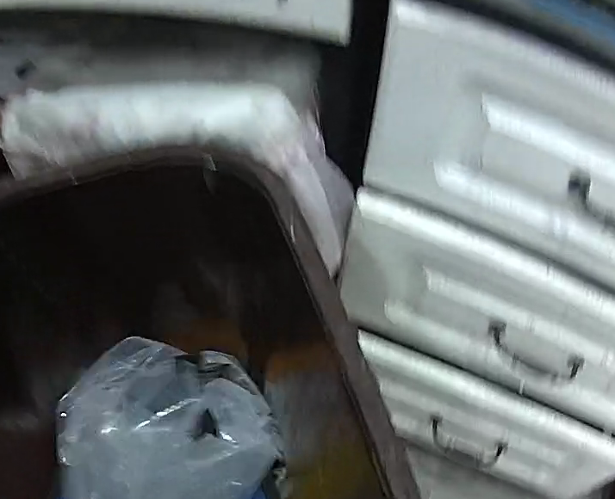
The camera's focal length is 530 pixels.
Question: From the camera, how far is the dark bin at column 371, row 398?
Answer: 21.1 cm

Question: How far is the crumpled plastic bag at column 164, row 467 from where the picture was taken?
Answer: 9.3 cm

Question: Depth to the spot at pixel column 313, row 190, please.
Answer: 44.2 cm

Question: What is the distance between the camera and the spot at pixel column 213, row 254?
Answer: 34.5 cm

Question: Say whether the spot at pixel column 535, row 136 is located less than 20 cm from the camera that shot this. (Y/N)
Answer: N

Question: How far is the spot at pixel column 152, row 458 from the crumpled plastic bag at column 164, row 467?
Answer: 0.3 cm

